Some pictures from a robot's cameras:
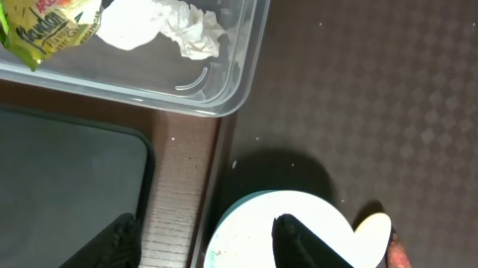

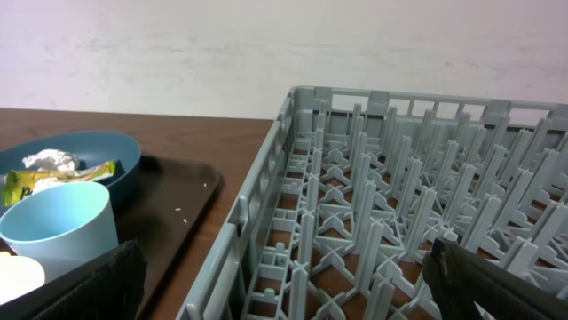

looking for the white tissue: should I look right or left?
left
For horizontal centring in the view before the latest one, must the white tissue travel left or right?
right
